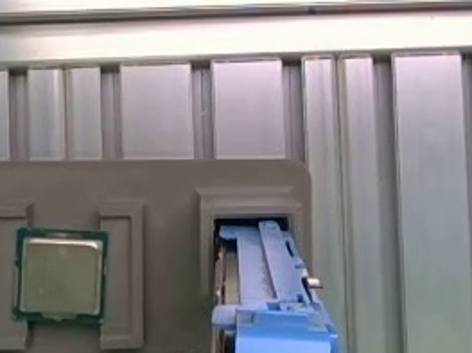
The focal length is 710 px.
Would the horizontal pixel coordinate of the centre be smaller than that of the plate located at (140, 190)?
(A) no
(B) yes
Answer: (A) no
Which image half, left or right, should the arm drop a lid in so it shares a side with the part of the plate located at (140, 190)?
(A) left
(B) right
Answer: (A) left
